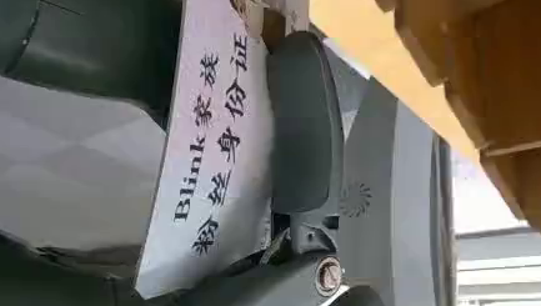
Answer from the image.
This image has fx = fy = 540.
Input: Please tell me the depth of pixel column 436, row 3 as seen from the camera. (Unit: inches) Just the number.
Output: 6.0
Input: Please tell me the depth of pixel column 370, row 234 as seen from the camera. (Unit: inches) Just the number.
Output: 51.2
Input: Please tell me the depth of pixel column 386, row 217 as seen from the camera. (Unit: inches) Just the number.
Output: 50.6
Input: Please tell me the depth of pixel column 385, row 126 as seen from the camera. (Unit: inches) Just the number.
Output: 54.8
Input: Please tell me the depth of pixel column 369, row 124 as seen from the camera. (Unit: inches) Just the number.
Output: 56.4
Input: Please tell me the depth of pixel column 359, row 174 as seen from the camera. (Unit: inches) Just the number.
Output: 54.9
